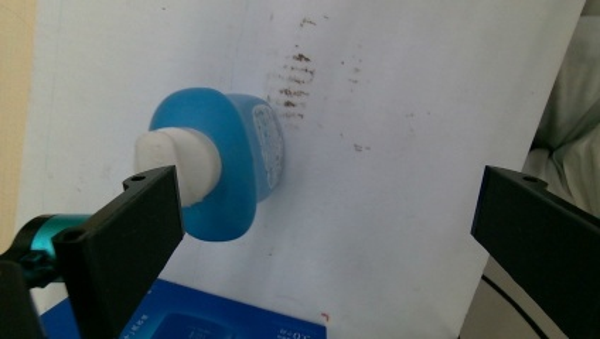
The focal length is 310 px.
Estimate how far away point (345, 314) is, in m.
0.33
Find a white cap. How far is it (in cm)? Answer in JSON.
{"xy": [169, 146], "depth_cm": 11.0}
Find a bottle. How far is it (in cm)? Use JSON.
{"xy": [215, 136], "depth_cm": 14.1}
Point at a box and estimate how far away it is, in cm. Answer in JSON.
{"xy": [180, 312], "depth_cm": 30.0}
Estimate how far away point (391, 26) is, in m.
0.28
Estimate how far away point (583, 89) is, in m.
0.40
